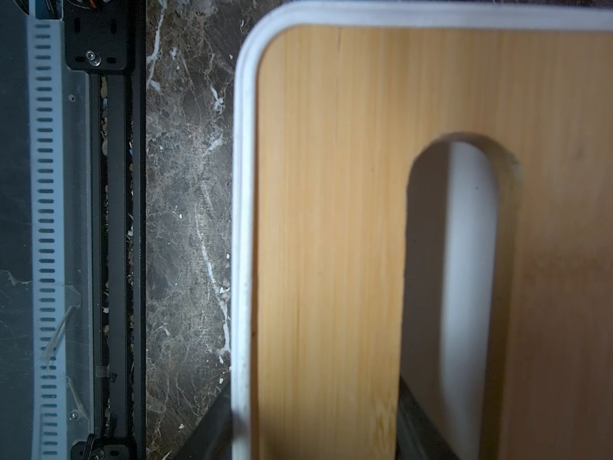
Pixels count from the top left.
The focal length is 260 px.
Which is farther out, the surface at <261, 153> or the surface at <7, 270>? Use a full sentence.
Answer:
Between the surface at <261, 153> and the surface at <7, 270>, the greater distance from the camera belongs to the surface at <7, 270>.
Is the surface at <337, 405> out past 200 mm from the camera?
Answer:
No
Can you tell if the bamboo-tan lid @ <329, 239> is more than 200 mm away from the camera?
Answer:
No
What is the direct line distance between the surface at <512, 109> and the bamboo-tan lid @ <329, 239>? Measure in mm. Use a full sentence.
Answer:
A string stretched from the surface at <512, 109> to the bamboo-tan lid @ <329, 239> would measure 60 mm.
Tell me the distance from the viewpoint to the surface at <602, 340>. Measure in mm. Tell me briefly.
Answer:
The scene depth at the surface at <602, 340> is 73 mm.
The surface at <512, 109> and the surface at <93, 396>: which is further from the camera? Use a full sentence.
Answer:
Comparing the surface at <512, 109> with the surface at <93, 396>, the object at greater depth is the surface at <93, 396>.
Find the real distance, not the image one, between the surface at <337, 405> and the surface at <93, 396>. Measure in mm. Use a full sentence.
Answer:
Measured point to point, the surface at <337, 405> and the surface at <93, 396> are 391 mm apart.
